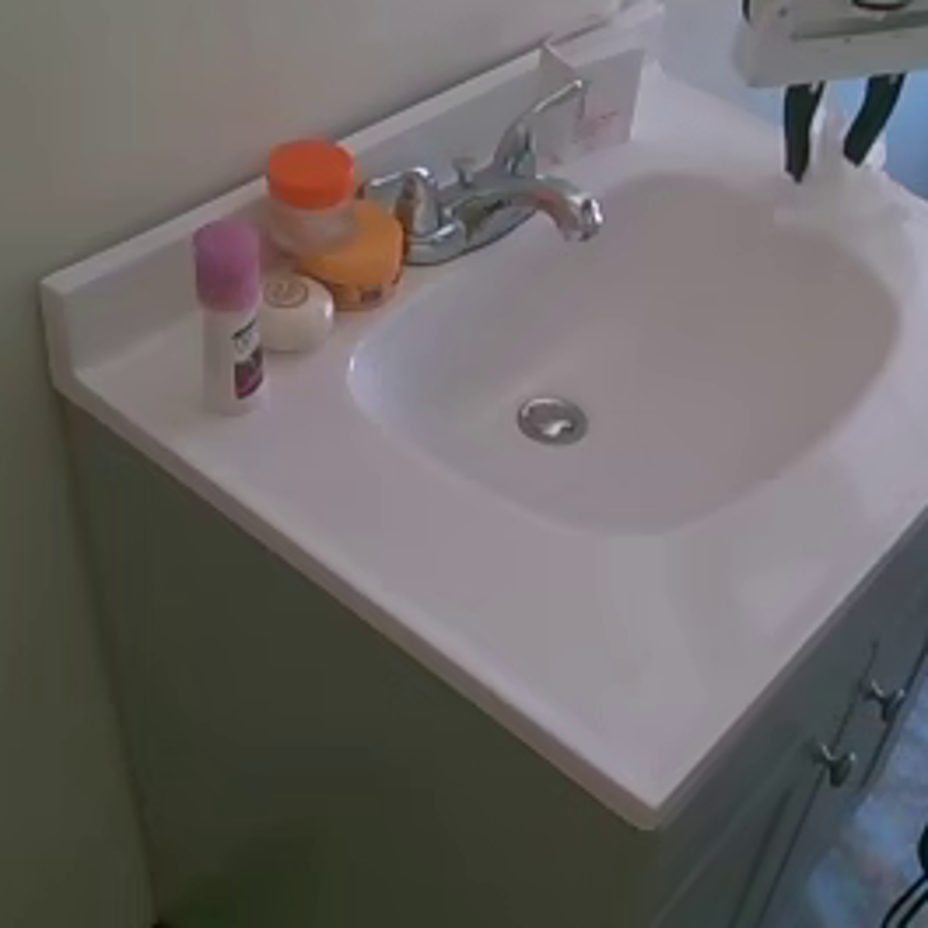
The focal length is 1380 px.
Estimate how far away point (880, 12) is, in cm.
100.2
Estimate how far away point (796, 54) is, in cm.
101.7
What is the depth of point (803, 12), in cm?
99.2
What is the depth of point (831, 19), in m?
1.009
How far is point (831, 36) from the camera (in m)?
1.018
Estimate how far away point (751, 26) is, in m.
0.999
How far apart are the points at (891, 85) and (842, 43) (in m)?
0.077
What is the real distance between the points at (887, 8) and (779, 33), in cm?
8.2
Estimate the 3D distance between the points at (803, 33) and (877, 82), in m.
0.098
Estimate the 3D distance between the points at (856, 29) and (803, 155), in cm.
11.4
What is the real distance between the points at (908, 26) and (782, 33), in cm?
11.0
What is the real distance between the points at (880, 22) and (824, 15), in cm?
5.3
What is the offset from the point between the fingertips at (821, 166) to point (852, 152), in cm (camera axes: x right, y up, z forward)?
2.5, 1.1, -0.3
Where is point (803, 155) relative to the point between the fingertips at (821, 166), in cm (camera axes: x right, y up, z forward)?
-1.9, 0.2, -3.2
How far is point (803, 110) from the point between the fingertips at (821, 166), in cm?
7.7
